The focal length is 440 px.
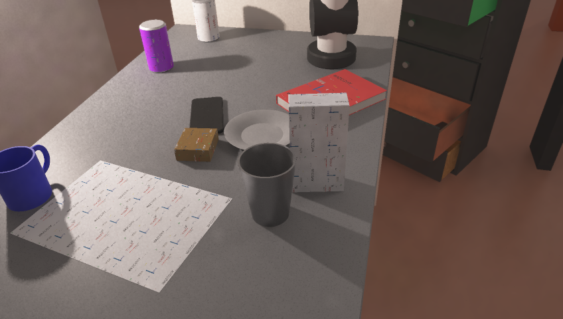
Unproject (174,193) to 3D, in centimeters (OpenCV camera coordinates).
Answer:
(-18.9, 6.1, 78.7)

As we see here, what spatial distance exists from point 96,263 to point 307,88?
59.5 cm

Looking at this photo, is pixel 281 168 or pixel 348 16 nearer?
pixel 281 168

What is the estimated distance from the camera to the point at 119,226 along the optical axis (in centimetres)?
72.7

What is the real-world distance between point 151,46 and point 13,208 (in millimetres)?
537

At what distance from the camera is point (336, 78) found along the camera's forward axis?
107.0 centimetres

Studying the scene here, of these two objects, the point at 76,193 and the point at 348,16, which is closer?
the point at 76,193

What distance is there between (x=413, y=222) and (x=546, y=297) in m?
0.475

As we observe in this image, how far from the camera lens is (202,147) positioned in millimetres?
849

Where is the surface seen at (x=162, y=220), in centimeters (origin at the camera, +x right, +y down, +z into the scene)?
(-19.6, 10.0, 73.5)

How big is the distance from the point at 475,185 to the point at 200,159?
4.459ft

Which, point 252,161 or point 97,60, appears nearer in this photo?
point 252,161

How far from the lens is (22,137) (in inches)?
49.44

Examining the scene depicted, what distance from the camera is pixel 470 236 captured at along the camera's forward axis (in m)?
1.603

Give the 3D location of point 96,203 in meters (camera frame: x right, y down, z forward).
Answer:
(-0.322, 0.077, 0.773)

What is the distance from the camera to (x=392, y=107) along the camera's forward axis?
197.7 cm

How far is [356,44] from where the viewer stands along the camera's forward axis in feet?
4.213

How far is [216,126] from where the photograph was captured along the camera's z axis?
94.3cm

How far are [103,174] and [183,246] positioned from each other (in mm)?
260

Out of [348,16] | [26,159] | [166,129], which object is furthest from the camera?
[348,16]

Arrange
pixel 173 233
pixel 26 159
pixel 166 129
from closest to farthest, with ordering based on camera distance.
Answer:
pixel 173 233
pixel 26 159
pixel 166 129

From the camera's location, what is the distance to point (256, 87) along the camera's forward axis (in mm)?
1094

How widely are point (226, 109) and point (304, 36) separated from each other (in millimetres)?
460
